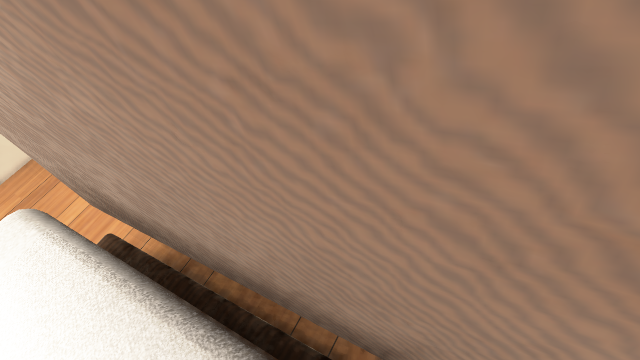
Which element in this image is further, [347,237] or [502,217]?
[347,237]

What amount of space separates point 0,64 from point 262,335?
2.288 ft

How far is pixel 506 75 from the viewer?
0.121 m

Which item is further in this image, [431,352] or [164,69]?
[431,352]

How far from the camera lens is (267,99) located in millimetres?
203

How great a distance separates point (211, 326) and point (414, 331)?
0.345 meters

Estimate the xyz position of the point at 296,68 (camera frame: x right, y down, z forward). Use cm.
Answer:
(-1.1, -5.3, 17.1)

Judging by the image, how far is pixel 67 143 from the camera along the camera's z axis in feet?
1.948

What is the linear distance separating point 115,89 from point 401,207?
10.21 inches

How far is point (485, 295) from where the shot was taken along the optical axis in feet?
0.825

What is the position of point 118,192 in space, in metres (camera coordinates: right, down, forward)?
(-0.400, 0.025, 0.711)

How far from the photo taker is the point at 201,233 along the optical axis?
601 mm

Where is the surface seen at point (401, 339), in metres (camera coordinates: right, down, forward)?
(0.106, 0.207, 0.465)

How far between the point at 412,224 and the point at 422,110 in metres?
0.097

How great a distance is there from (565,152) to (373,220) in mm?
135

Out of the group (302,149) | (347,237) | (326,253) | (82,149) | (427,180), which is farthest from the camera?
(82,149)

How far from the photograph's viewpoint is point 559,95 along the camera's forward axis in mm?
117

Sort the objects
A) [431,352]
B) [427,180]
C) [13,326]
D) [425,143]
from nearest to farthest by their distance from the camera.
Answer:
[425,143], [427,180], [431,352], [13,326]

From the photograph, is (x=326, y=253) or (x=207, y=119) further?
(x=326, y=253)

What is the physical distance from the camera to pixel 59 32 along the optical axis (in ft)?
0.906

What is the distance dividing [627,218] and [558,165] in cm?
3.6

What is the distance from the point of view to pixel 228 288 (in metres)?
1.215

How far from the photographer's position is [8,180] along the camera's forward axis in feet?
7.055
